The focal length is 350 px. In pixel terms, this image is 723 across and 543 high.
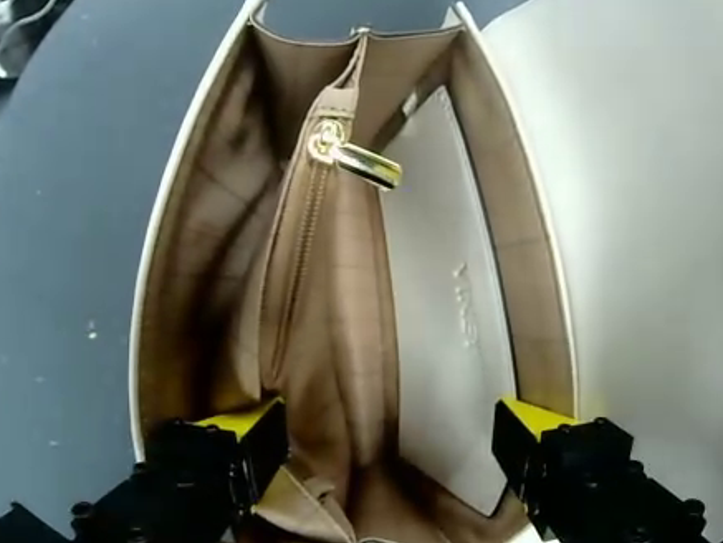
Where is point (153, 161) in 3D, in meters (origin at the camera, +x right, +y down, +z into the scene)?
(-0.123, -0.063, 0.172)

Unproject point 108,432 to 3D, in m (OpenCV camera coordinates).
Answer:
(-0.145, 0.089, 0.145)

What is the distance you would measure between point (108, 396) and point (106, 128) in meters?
0.158

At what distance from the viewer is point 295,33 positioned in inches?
8.14

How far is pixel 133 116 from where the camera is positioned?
170 millimetres

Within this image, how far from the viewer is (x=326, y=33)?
0.214m

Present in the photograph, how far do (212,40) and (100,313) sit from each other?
0.619 ft

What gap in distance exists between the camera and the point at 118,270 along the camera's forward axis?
160 millimetres

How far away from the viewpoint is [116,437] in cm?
14.6

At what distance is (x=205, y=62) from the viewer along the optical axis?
0.187m

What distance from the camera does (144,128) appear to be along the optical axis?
0.563 ft

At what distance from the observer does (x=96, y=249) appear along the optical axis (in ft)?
0.515

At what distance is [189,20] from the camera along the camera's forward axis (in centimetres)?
18.5

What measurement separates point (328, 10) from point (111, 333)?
26.6cm

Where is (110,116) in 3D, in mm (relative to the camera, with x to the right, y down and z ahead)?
(-162, -97, 165)
